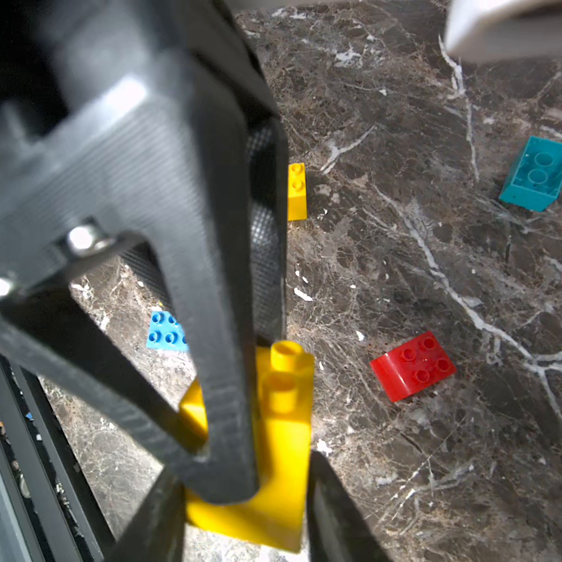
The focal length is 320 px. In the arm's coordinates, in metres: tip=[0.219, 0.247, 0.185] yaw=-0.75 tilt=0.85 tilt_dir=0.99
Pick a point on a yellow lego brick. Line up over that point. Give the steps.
Yellow lego brick: at (262, 520)
Where the gripper would land: (243, 468)
Offset right in the image ≈ 0.007 m
Offset up in the image ≈ -0.009 m
Image right, in the arm's axes = (cos(yaw), sin(yaw)) = (cos(-0.75), sin(-0.75)) = (0.732, -0.682)
Image up, in the arm's axes = (-sin(yaw), cos(yaw)) = (0.682, 0.732)
Move = offset right × image right + offset up × image up = 0.007 × (0.732, -0.682) + (-0.009) × (0.682, 0.732) = (-0.001, -0.011) m
Goal = tip + move = (0.219, 0.247) + (-0.001, -0.011) = (0.218, 0.236) m
Distance to move = √((-0.001)² + (-0.011)²) = 0.011 m
Lined up before moving (within 0.02 m)? 0.011 < 0.02, so yes
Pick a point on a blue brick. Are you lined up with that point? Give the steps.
Blue brick: at (531, 190)
Where the gripper would land: (243, 468)
Offset right in the image ≈ 0.203 m
Offset up in the image ≈ 0.171 m
Image right, in the arm's axes = (cos(yaw), sin(yaw)) = (cos(-0.75), sin(-0.75)) = (0.732, -0.682)
Image up, in the arm's axes = (-sin(yaw), cos(yaw)) = (0.682, 0.732)
Move = offset right × image right + offset up × image up = 0.203 × (0.732, -0.682) + 0.171 × (0.682, 0.732) = (0.265, -0.013) m
Goal = tip + move = (0.219, 0.247) + (0.265, -0.013) = (0.484, 0.234) m
Distance to move = √(0.265² + (-0.013)²) = 0.265 m
Lined up (within 0.02 m)? 0.265 ≥ 0.02, so no
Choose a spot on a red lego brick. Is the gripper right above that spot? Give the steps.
Red lego brick: at (416, 366)
Where the gripper would land: (243, 468)
Offset right in the image ≈ 0.101 m
Offset up in the image ≈ 0.049 m
Image right, in the arm's axes = (cos(yaw), sin(yaw)) = (cos(-0.75), sin(-0.75)) = (0.732, -0.682)
Image up, in the arm's axes = (-sin(yaw), cos(yaw)) = (0.682, 0.732)
Move = offset right × image right + offset up × image up = 0.101 × (0.732, -0.682) + 0.049 × (0.682, 0.732) = (0.107, -0.033) m
Goal = tip + move = (0.219, 0.247) + (0.107, -0.033) = (0.326, 0.214) m
Distance to move = √(0.107² + (-0.033)²) = 0.112 m
Lined up (within 0.02 m)? 0.112 ≥ 0.02, so no
